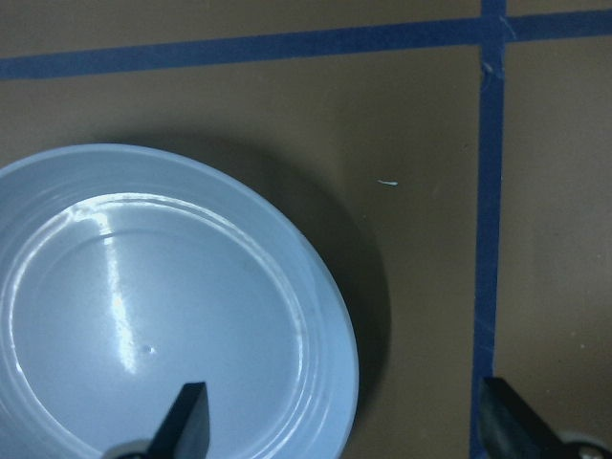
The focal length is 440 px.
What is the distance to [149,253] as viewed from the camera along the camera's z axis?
20.5 centimetres

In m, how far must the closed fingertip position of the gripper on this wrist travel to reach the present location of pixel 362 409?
0.069

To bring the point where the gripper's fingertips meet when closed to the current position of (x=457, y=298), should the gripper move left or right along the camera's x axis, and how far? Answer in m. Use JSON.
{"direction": "right", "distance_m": 0.057}

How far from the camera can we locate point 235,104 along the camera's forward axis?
0.622 ft

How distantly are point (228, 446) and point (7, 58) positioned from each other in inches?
8.13

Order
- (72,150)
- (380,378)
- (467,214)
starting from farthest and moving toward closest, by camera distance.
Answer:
(380,378)
(467,214)
(72,150)

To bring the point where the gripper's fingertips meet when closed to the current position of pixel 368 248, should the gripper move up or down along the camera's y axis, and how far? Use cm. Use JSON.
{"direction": "up", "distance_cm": 4.9}

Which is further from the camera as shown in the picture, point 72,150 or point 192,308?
point 192,308

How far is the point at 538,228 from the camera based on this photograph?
195mm

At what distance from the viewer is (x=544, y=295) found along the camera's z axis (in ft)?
0.661

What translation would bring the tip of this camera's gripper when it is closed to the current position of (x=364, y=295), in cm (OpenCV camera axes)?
(1.5, -2.7, 4.6)

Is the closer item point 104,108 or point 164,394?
point 104,108

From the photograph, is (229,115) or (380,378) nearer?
(229,115)

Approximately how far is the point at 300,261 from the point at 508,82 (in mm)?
113

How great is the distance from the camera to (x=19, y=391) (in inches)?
8.76

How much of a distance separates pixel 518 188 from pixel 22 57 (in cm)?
22.1

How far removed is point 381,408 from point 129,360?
0.411 ft

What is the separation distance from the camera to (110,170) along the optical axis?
0.188m

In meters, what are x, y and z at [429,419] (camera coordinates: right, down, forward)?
(0.060, 0.094, 0.219)

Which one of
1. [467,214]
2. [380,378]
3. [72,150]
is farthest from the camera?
[380,378]

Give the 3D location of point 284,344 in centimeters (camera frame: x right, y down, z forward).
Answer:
(-1.1, 5.4, 20.9)

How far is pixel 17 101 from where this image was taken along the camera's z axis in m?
0.194

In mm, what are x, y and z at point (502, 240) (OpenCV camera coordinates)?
(86, 5, 197)

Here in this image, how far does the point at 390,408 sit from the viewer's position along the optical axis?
219 mm

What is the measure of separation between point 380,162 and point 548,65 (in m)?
0.077

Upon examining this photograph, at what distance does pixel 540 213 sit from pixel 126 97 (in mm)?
186

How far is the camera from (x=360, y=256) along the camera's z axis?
0.202 metres
